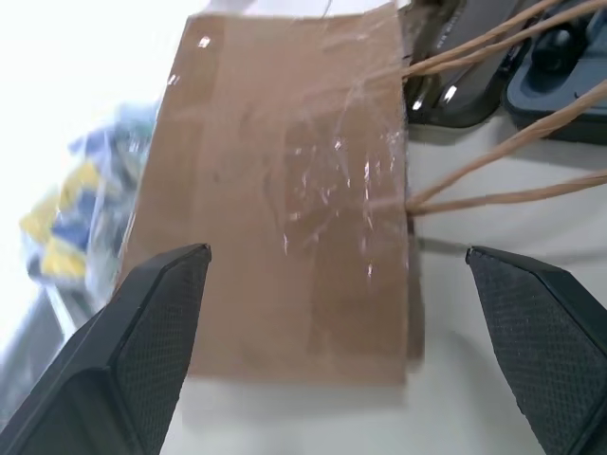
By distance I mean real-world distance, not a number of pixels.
What distance separates the spot at [145, 221] from the spot at [357, 177]?
=> Roughly 0.100 m
How far away does the spot at [315, 81] sit from the point where this was shot?
=> Roughly 0.197 m
Pick the nearer of the spot at [357, 177] and the spot at [193, 99].
=> The spot at [357, 177]
Distance of the spot at [128, 173] from the lens?
=> Roughly 0.380 m
whats closer to the camera the spot at [526, 409] or the spot at [145, 221]
=> The spot at [526, 409]
I want to know how far the spot at [248, 60] is from the camera.
=> Roughly 0.213 m
how far is it the spot at [526, 409] to the spot at [128, 173]
=> Roughly 0.389 m
